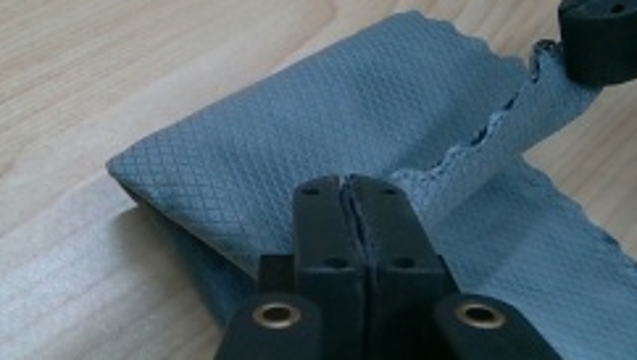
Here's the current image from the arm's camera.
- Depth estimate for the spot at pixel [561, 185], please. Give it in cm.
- roughly 20.5 cm
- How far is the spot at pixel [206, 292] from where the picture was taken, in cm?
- roughly 14.6 cm
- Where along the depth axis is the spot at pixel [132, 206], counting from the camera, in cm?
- roughly 15.8 cm
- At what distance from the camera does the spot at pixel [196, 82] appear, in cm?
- roughly 18.5 cm
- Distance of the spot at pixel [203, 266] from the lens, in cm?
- roughly 14.7 cm
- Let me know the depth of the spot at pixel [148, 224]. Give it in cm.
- roughly 15.6 cm
